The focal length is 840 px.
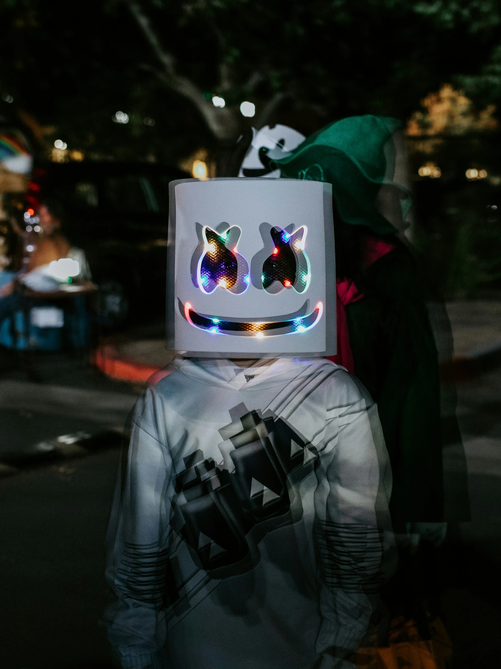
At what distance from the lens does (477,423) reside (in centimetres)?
690

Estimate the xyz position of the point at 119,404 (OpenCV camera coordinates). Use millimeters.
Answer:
(-1192, 632, 7613)

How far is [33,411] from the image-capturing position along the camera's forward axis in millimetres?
7328

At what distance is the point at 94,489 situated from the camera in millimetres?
5316

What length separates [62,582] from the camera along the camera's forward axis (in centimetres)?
401

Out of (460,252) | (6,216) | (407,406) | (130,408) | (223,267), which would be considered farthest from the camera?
(460,252)

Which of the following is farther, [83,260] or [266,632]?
[83,260]

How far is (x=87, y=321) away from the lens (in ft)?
31.8

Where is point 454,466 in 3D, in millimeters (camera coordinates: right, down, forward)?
(1086, 701, 4449)

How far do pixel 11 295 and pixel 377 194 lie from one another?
7176mm

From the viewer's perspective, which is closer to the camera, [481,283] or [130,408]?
[130,408]

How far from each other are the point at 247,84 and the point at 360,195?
46.7 ft

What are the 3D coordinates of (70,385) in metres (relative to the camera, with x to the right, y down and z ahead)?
(-1.80, 0.51, 8.39)

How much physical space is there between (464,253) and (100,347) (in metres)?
6.72

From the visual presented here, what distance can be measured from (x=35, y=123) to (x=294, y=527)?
69.2ft

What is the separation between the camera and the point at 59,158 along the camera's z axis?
1045 inches

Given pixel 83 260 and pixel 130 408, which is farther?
pixel 83 260

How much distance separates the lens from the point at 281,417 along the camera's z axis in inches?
66.6

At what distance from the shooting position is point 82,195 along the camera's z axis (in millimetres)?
11188

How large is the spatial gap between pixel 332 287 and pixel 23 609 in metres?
2.67

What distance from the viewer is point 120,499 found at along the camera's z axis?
1.76 meters

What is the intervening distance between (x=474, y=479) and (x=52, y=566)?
9.02 ft

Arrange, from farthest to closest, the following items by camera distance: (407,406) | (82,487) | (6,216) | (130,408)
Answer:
(6,216) > (130,408) > (82,487) > (407,406)
